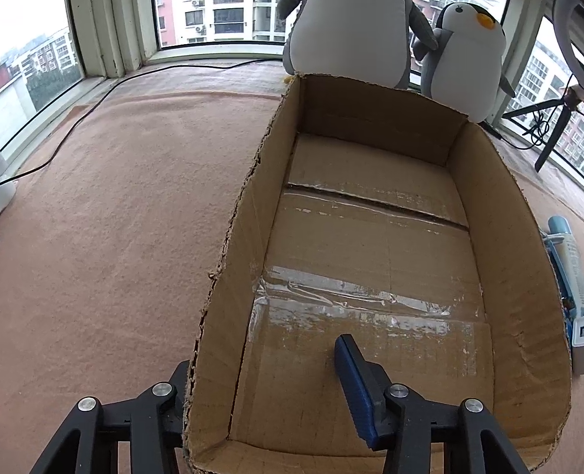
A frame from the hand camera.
Which one is farther, camera-wise: the spot at pixel <67, 166> or the spot at pixel <78, 133>? Return JSON.

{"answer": "spot at pixel <78, 133>"}

Find the real distance, not the image one, between the spot at pixel <384, 117> and the spot at pixel <442, 427>. (in centimeters) Return JSON.

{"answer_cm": 23.1}

Is the spot at pixel <384, 117> more distant from the camera than 10 centimeters? Return JSON.

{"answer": true}

